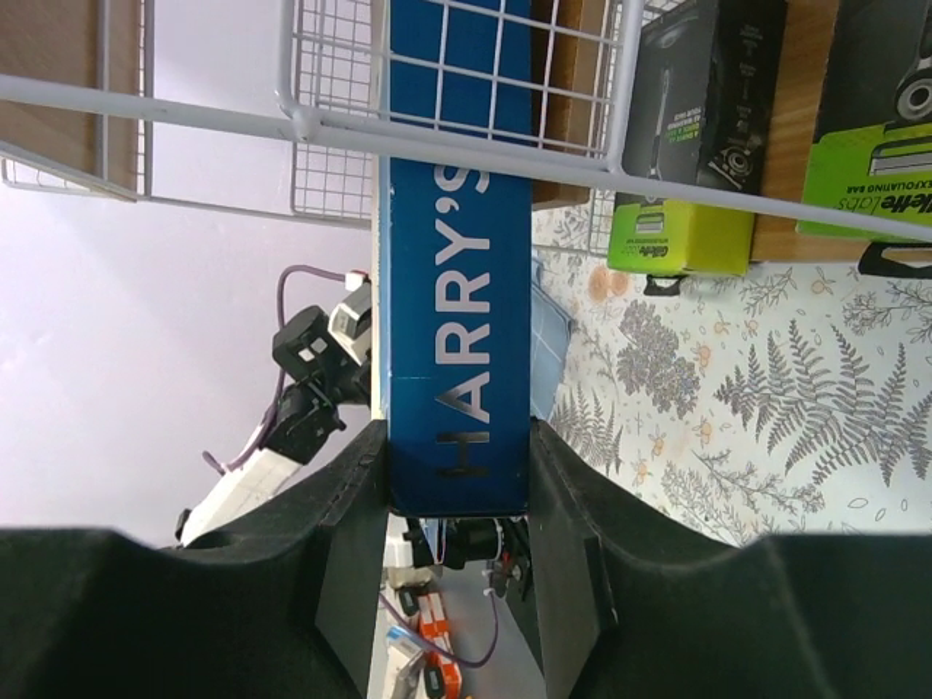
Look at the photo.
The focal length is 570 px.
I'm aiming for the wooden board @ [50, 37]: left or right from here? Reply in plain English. The side of the gripper that the wooden board @ [50, 37] is on is the left.
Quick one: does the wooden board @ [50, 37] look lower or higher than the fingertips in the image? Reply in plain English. In the image, the wooden board @ [50, 37] appears higher than the fingertips.
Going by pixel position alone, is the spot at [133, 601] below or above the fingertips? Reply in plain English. The spot at [133, 601] appears below the fingertips in the image.
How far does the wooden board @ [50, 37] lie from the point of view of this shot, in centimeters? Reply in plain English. From the viewpoint of this photo, the wooden board @ [50, 37] is 22.5 centimeters away.
